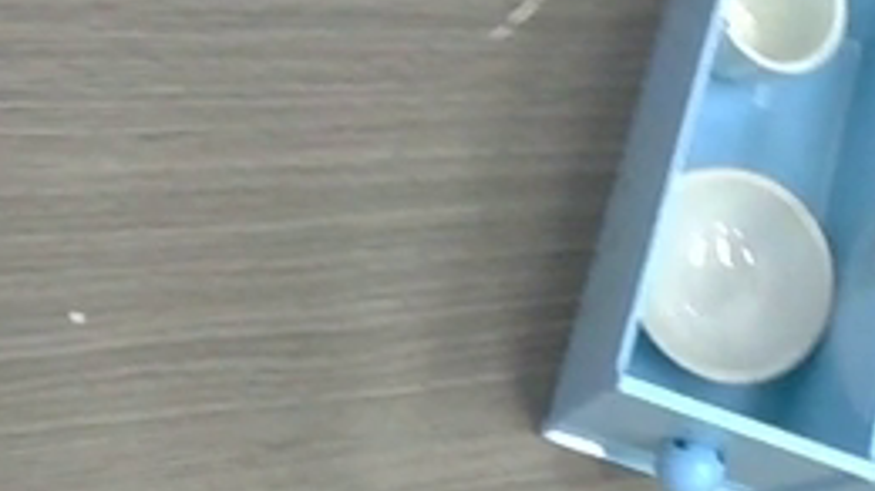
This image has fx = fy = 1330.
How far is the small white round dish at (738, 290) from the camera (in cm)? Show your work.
Actual size ≈ 6.4 cm
Edges: (722, 380), (763, 176)
Size in the image = √((763 − 722)² + (380 − 176)²) = 208 px
Depth = focal length × actual size ÷ size in the image = 1330 × 6.4 ÷ 208 = 40.9 cm
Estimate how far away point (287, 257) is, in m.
0.37
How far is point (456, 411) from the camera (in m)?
0.38
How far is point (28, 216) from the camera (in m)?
0.35
